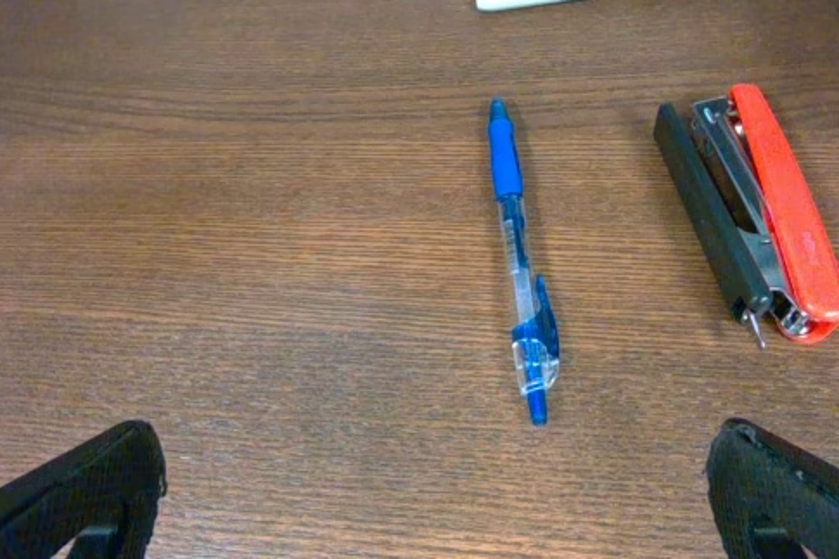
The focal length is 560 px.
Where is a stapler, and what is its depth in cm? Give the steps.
Position in the image: (730, 160)
Edge pixels: (705, 101), (809, 341)
Apparent size = sqrt((809 - 705)^2 + (341 - 101)^2) = 262 px
Real size ≈ 10.0 cm
Distance from the camera = focal length * real size / apparent size = 560 * 10.0 / 262 = 21.4 cm
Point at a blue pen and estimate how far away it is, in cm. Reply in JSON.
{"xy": [535, 341], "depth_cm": 19.3}
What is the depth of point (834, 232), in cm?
20.7
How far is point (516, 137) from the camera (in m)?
0.252
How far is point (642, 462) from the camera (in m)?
0.178
